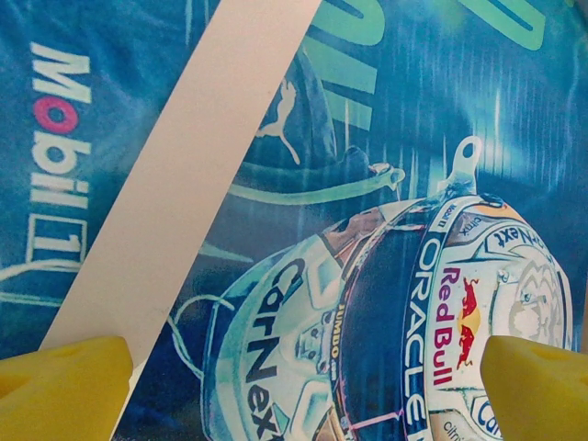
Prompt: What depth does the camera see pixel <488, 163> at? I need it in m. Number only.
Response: 0.169

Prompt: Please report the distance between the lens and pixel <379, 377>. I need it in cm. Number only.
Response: 13.8

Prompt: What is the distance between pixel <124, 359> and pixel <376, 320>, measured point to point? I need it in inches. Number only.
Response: 3.4

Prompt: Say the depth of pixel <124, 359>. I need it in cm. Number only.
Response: 9.3

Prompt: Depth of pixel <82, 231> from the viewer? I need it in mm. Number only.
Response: 89

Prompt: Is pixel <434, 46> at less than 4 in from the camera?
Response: No

